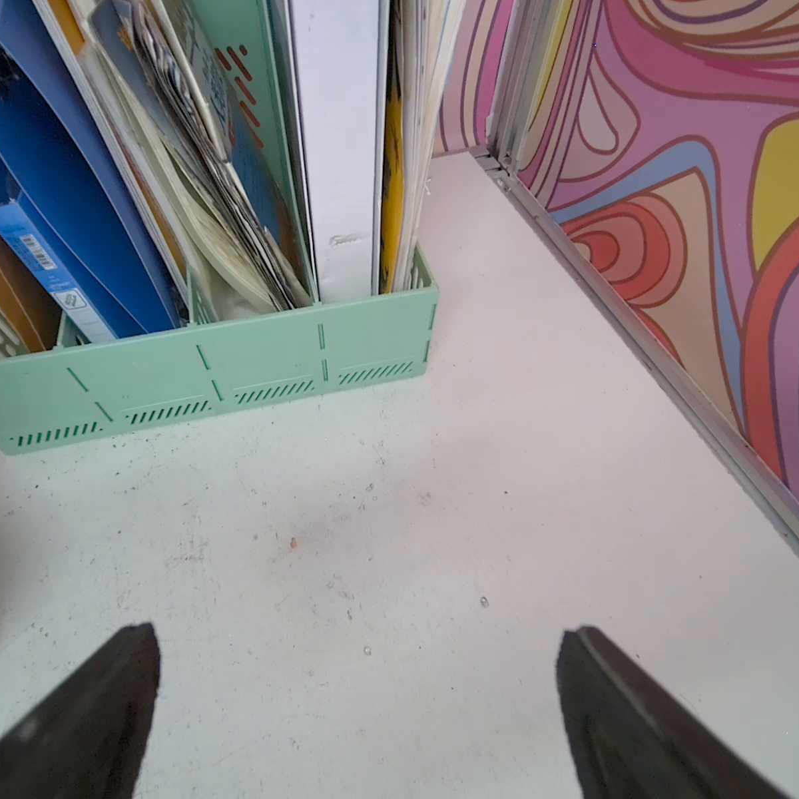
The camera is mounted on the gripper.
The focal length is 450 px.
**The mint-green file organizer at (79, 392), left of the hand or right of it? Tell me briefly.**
My answer: left.

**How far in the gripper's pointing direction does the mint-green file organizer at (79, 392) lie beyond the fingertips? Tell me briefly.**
Around 20.7 centimetres to go.

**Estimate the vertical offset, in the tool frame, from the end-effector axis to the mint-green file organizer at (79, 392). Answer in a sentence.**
The gripper should go 4.3 centimetres down.

